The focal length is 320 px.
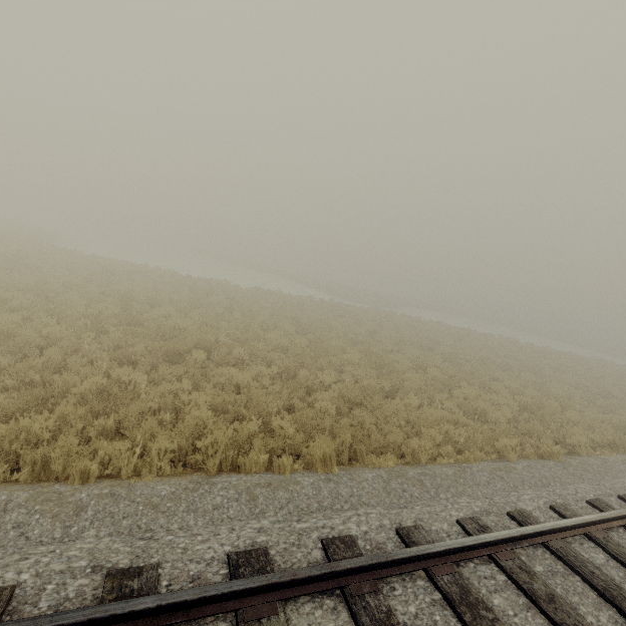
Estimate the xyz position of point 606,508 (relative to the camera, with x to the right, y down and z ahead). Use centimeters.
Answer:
(523, 349, 574)

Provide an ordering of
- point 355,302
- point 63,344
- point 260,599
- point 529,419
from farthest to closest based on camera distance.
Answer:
point 355,302
point 529,419
point 63,344
point 260,599

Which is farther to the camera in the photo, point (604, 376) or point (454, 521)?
point (604, 376)

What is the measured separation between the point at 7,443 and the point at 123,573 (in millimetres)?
3202

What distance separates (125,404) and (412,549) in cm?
542

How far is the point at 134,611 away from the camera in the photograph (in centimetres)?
247

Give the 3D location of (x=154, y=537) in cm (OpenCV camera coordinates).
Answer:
(-170, 241, 342)

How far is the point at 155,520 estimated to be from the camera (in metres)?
3.71

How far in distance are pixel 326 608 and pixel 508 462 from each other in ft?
19.1

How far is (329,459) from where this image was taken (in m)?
5.48

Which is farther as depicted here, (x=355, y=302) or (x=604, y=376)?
(x=355, y=302)

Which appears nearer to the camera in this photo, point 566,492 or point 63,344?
point 566,492

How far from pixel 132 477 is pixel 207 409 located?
7.16 feet

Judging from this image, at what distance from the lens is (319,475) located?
205 inches

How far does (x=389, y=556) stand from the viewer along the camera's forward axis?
3.49 m

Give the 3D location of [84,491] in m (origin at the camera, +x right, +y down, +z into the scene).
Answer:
(-2.80, 2.18, 3.89)

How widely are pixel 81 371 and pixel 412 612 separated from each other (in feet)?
23.5

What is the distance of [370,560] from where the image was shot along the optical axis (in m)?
3.39

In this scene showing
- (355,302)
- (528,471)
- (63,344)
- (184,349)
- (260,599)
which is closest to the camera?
(260,599)

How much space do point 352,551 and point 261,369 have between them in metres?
6.13

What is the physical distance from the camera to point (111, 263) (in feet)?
74.5

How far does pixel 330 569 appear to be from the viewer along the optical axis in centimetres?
318

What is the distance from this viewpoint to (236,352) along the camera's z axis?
1018cm
